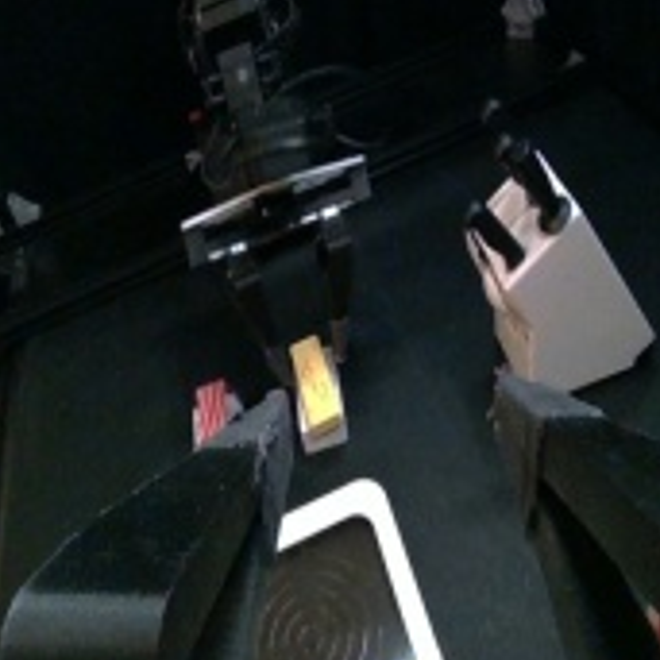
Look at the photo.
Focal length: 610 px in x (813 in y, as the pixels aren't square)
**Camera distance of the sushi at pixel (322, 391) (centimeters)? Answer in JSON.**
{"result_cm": 51}

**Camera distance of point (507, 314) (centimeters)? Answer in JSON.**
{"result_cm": 48}

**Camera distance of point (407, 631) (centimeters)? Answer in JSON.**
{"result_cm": 39}

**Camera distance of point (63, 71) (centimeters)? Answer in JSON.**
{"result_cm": 86}

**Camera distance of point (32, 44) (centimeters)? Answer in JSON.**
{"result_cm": 84}

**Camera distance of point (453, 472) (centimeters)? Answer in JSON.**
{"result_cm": 47}

